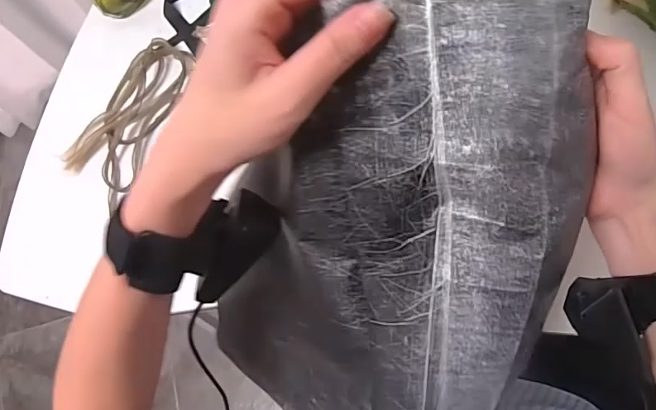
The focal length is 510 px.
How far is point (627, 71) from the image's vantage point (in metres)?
0.200

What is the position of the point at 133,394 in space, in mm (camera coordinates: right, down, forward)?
(-117, 109, 270)

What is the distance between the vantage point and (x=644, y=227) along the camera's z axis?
235mm

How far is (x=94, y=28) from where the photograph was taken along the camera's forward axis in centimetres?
66.8

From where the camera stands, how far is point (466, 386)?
0.812ft

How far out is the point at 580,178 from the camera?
0.218 meters

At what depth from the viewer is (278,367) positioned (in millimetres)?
353

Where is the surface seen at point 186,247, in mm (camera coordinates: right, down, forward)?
(-73, 21, 255)

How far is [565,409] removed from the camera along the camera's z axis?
41.5 centimetres

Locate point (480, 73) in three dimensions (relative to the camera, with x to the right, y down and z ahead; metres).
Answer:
(0.059, -0.052, 0.190)

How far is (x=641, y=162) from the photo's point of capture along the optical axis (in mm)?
212

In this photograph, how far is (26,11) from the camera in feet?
3.823
